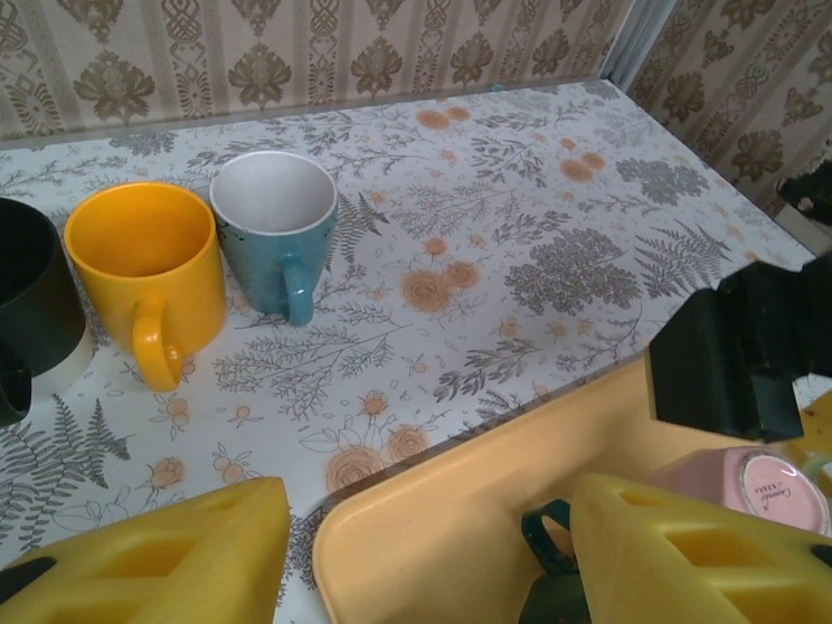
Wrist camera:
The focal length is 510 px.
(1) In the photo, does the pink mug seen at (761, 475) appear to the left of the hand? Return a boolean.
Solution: False
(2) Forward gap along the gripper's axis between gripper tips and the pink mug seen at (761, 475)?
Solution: About 5.1 in along the axis.
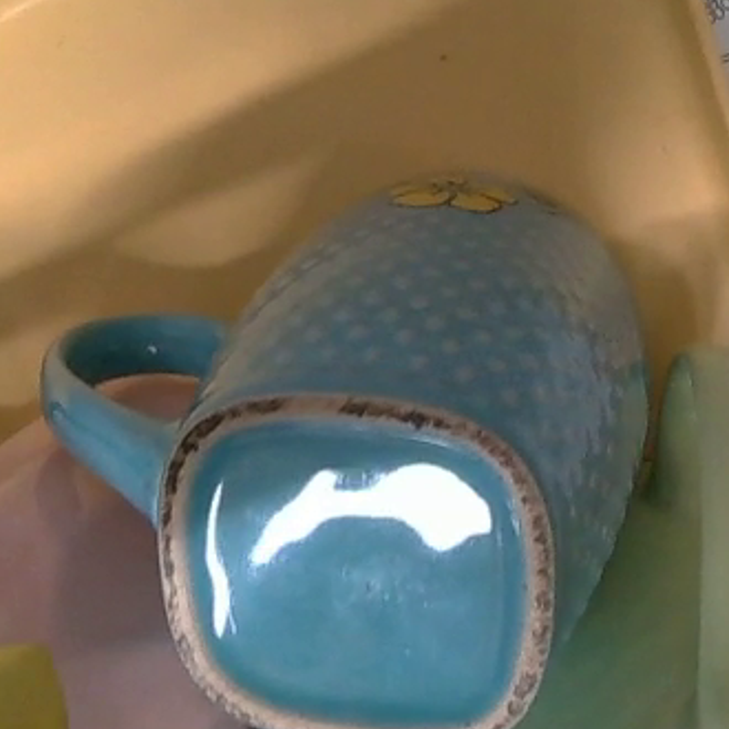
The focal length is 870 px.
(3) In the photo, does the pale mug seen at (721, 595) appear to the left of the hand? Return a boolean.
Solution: False
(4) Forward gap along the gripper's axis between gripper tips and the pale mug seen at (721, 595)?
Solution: About 1.2 in along the axis.
